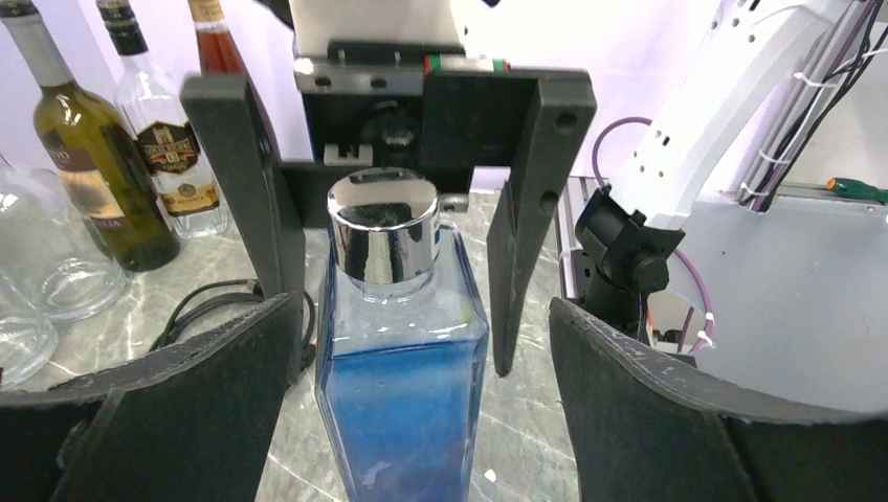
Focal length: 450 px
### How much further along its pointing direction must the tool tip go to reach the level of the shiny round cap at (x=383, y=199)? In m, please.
0.020m

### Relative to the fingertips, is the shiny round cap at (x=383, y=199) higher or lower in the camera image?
higher

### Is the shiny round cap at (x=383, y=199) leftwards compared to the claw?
yes

